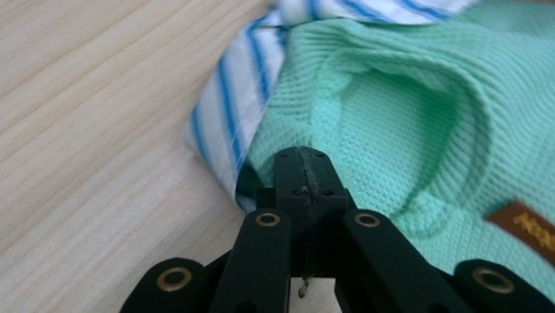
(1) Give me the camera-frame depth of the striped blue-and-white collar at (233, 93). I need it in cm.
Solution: I'd estimate 10.5 centimetres.
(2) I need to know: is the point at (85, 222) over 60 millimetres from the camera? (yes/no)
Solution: yes
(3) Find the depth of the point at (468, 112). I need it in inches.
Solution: Around 4.0 inches.
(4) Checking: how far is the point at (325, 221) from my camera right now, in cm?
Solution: Somewhere near 7.7 centimetres.
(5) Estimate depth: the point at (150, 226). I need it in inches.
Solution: It's 4.3 inches away.
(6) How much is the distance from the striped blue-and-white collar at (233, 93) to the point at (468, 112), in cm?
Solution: Around 8.1 centimetres.
